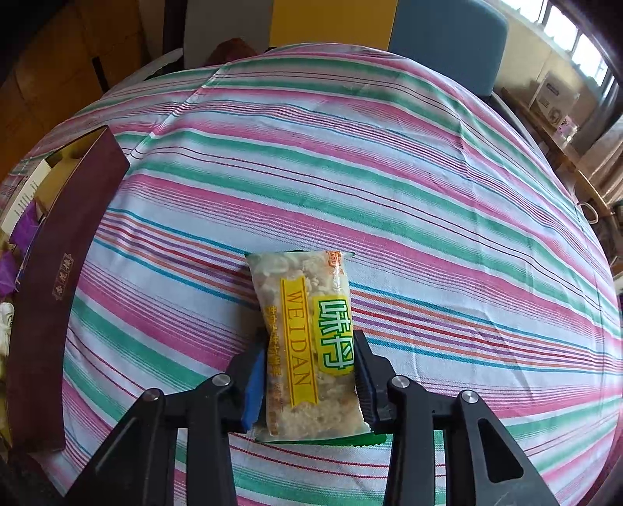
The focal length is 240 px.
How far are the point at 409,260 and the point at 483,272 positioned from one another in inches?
2.79

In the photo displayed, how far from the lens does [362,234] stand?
0.517 feet

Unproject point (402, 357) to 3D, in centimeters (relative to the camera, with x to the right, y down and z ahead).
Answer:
(5.4, 5.0, 12.6)

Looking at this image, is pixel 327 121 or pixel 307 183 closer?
pixel 307 183

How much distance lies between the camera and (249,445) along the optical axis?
98mm

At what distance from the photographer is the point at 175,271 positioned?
135mm

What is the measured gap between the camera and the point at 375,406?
0.229 ft

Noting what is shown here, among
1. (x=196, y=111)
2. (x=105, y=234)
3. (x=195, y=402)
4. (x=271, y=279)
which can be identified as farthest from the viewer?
(x=196, y=111)

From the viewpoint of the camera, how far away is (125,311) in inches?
4.68

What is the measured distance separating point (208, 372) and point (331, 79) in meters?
0.32

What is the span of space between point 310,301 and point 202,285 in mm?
69

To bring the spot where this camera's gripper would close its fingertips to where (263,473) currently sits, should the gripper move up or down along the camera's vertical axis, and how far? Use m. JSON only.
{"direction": "down", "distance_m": 0.070}

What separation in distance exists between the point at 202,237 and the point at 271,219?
0.158 ft

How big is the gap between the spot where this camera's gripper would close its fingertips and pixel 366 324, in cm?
3.2

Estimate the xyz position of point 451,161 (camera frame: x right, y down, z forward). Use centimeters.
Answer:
(15.3, -11.9, 20.5)

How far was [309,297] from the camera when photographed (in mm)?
110

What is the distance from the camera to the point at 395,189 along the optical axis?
0.584ft

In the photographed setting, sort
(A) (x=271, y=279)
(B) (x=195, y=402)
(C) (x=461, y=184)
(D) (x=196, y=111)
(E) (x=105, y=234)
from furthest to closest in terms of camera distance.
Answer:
(D) (x=196, y=111) → (C) (x=461, y=184) → (E) (x=105, y=234) → (A) (x=271, y=279) → (B) (x=195, y=402)

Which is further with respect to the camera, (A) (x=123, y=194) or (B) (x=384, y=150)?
(B) (x=384, y=150)

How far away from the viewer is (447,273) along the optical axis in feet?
0.49

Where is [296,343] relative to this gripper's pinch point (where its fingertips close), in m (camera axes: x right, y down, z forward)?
(-0.007, -0.006, -0.028)

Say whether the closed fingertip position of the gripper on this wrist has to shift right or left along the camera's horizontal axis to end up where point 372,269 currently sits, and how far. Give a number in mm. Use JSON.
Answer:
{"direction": "right", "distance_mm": 39}

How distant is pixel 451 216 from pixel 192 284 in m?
0.20

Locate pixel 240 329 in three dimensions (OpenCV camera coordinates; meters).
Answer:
(-0.038, 0.032, 0.125)

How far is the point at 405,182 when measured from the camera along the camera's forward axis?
0.18 meters

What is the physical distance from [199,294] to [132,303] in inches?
1.98
